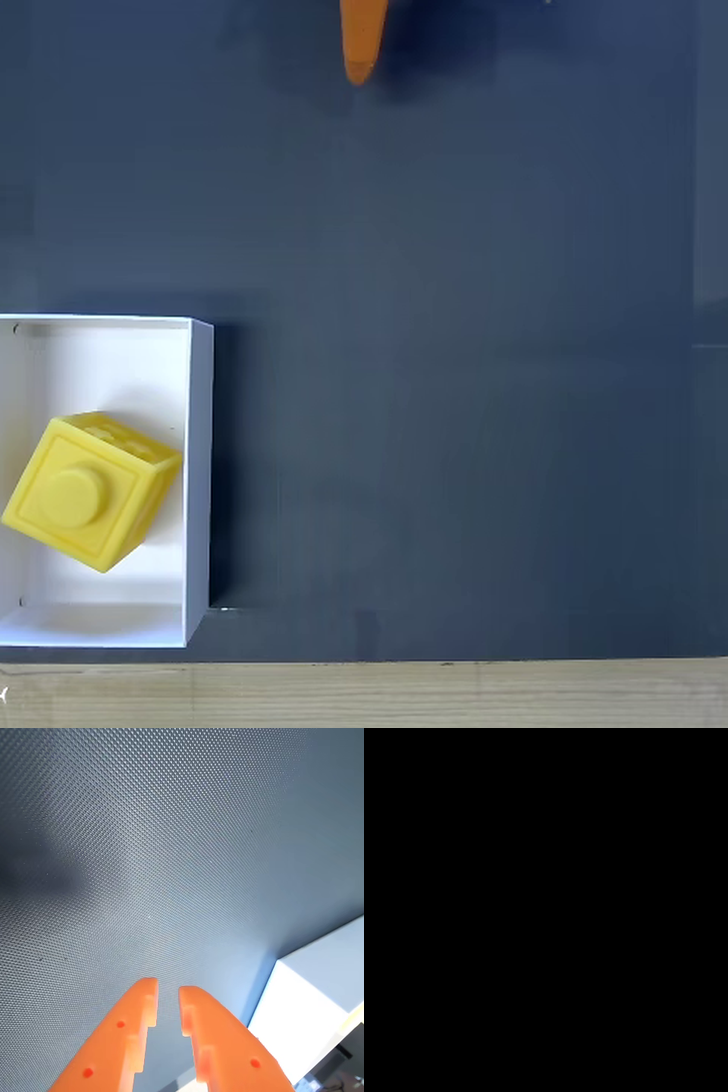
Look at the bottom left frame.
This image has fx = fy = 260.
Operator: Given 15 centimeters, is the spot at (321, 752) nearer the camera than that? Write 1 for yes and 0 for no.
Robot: 0
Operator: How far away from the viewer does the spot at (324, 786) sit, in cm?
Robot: 21.4 centimeters
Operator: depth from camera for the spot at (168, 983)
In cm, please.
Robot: 23.8 centimeters
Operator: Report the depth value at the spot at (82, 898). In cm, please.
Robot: 14.1 centimeters
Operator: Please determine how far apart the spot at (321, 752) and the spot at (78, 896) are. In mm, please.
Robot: 190 millimeters
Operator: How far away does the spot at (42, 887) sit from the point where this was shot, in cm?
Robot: 12.5 centimeters
